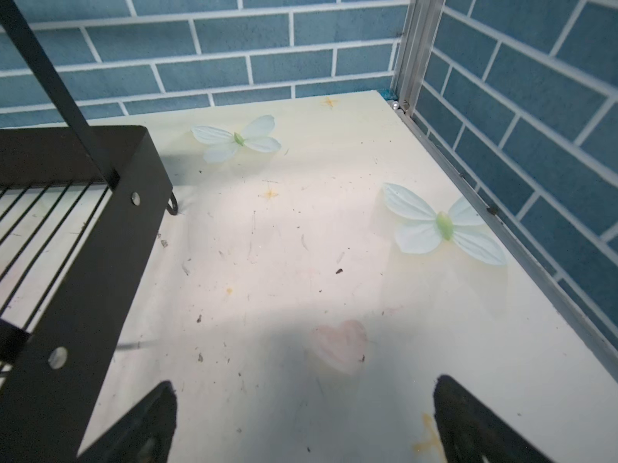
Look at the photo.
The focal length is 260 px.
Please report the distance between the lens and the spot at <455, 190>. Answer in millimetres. 265 mm
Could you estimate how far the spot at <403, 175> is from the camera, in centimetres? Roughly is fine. 28 cm
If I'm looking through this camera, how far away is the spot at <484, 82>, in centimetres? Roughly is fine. 30 cm
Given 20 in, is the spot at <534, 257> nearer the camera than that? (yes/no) yes
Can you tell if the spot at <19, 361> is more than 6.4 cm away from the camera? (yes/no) yes
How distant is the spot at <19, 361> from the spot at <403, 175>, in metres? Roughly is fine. 0.29 m
